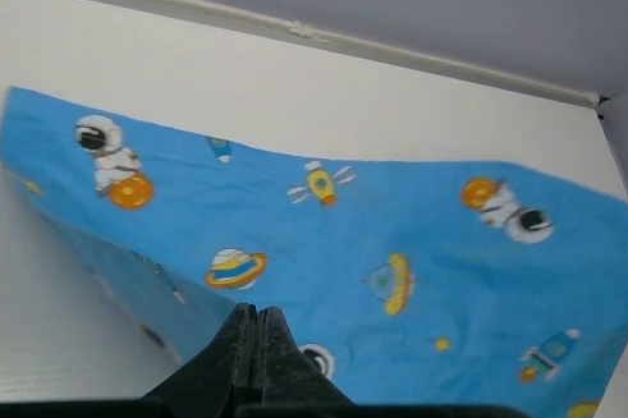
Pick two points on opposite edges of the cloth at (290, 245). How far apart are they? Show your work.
Physical size ≈ 47.7 cm
Endpoints: (5, 165), (626, 340)
Size in pixels = √((626 - 5)² + (340 - 165)²) = 645 px
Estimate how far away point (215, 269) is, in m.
0.390
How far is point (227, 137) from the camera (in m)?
0.439
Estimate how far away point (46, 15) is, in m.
0.405
